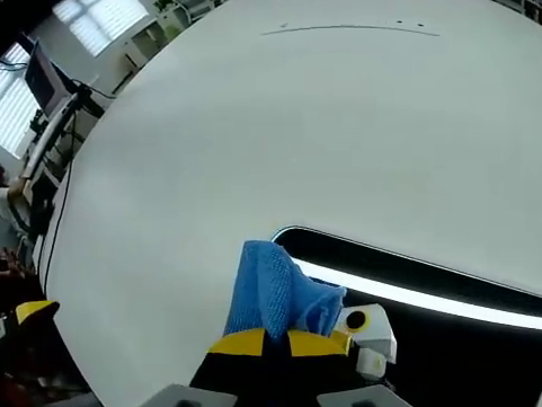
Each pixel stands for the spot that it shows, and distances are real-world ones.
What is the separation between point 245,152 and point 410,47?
27.5 centimetres

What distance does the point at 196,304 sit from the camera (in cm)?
16.0

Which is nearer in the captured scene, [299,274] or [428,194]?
[299,274]

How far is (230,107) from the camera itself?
0.873 feet

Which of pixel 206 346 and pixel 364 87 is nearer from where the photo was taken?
pixel 206 346

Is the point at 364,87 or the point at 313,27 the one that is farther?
the point at 313,27

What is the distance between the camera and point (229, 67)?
1.091ft

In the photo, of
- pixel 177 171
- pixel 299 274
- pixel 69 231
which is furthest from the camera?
pixel 69 231

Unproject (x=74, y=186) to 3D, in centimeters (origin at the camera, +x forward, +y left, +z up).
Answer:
(37.3, 40.9, 4.6)

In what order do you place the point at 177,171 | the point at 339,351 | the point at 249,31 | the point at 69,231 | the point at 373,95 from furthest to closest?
the point at 249,31
the point at 69,231
the point at 177,171
the point at 373,95
the point at 339,351

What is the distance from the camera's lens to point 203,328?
0.149m

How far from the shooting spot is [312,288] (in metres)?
0.115

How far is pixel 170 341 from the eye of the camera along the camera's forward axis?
0.151 metres

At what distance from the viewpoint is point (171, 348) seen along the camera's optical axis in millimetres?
147

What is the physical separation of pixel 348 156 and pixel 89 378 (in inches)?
13.96

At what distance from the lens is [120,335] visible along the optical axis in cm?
16.8

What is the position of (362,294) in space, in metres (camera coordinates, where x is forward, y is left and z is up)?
(0.122, -0.053, -0.052)

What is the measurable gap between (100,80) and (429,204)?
4298mm

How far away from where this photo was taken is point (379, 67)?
22.5 centimetres

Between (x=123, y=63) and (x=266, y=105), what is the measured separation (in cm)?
425.3

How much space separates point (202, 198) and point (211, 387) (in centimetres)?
17.0

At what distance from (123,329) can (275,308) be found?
170mm

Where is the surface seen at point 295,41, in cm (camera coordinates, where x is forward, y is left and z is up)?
(31.5, -4.2, 26.2)
